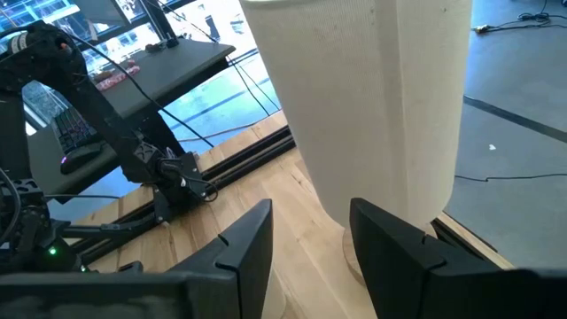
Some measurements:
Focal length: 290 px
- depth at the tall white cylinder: 16.2 centimeters.
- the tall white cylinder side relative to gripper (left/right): Right.
